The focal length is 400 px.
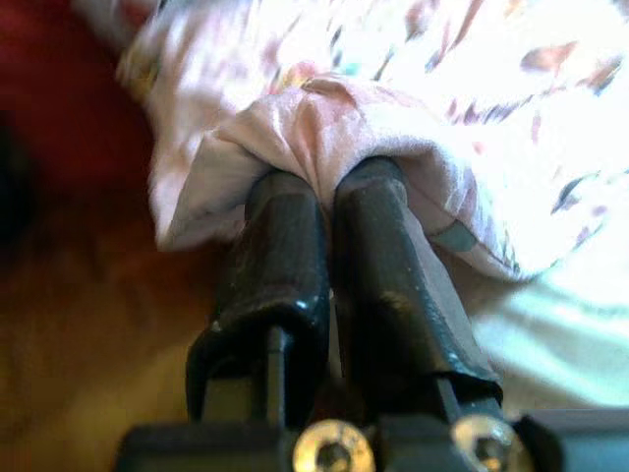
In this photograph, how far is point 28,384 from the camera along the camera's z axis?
830mm

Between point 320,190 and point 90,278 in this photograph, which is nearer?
point 320,190

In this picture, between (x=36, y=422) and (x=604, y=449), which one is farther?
(x=36, y=422)

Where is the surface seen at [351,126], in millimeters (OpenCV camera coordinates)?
(8, -24, 87)

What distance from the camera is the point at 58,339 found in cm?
86.1

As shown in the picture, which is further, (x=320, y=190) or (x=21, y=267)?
(x=21, y=267)

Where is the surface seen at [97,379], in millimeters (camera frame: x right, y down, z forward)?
(-460, 310, 834)

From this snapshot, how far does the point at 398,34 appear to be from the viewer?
69.6cm

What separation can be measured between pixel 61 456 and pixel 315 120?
0.996 m

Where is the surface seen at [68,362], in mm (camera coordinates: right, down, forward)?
(-530, 278, 845)

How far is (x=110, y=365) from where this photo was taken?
84.4cm

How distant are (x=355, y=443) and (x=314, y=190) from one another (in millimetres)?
46

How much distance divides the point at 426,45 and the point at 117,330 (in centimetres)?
85.3

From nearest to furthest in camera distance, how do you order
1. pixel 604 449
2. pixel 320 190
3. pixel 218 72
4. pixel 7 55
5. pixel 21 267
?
pixel 604 449 → pixel 320 190 → pixel 218 72 → pixel 7 55 → pixel 21 267

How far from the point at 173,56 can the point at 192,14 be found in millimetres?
90

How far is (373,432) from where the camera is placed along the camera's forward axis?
65 millimetres

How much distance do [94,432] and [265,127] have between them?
945 mm

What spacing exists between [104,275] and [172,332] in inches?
9.18

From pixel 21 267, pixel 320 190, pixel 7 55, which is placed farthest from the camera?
pixel 21 267

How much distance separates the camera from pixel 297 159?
8.3 cm

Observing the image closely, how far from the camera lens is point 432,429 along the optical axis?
6.6 cm

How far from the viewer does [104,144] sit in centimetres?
87.3

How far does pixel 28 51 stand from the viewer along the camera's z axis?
0.749 m
